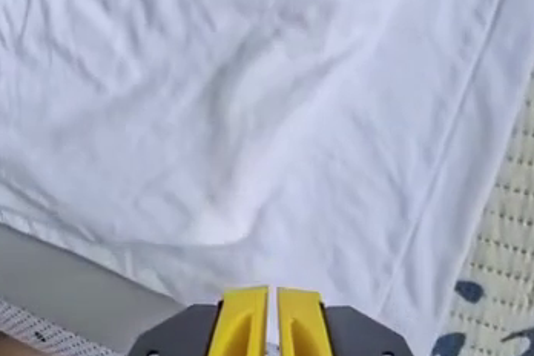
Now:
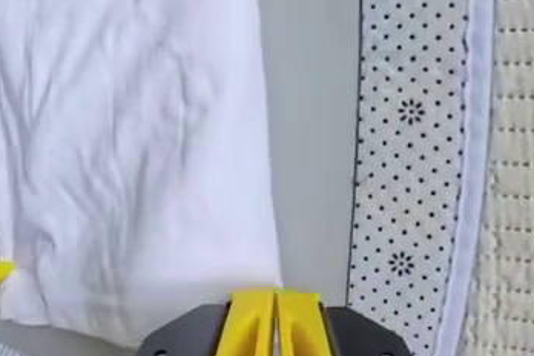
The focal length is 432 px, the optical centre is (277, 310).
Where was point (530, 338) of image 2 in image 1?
[441, 269]
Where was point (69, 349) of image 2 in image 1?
out of view
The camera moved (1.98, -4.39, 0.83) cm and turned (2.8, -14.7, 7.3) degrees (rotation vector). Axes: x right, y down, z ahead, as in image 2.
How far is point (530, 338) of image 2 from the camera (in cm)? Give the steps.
In image 1: (441, 269)
Lens distortion: too large to triangulate
Depth ≈ 20.8 cm
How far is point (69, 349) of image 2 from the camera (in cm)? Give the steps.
In image 1: out of view, so can't triangulate
Depth ≈ 37.3 cm
